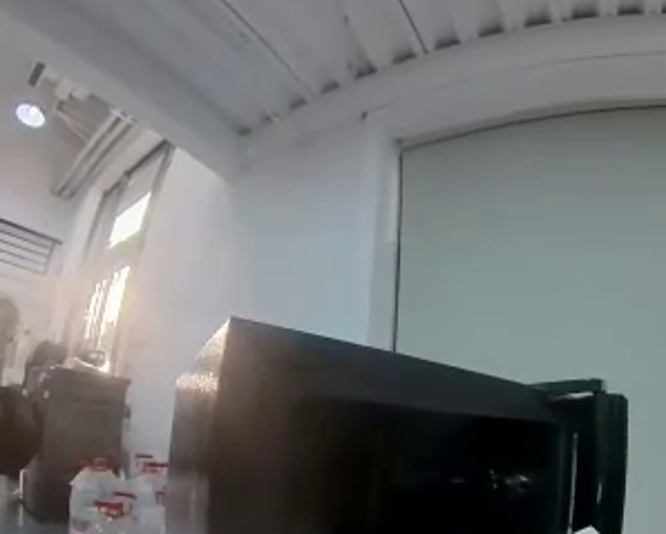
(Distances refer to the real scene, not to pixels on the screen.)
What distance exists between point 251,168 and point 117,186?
167.80 inches

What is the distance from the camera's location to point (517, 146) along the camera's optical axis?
175.3 centimetres

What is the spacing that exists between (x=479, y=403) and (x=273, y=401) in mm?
176

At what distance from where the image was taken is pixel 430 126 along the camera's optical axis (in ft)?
6.72

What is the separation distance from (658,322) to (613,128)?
1077mm

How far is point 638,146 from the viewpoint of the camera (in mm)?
1384

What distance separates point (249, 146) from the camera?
262.4 cm

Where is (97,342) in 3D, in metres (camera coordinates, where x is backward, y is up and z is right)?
(-3.846, -0.778, -3.015)

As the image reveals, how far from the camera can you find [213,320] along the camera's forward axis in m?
2.15

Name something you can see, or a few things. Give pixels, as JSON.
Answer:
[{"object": "fridge", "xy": [365, 461]}]

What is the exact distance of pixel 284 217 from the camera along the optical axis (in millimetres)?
2145

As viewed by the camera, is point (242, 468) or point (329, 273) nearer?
point (242, 468)

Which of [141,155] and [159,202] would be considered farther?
[141,155]

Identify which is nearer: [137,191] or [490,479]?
[490,479]

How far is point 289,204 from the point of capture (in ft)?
7.14

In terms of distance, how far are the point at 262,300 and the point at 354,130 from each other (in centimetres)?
117.8

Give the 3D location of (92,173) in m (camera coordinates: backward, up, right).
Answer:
(-5.612, 1.873, -4.161)

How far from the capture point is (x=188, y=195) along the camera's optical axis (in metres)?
3.07
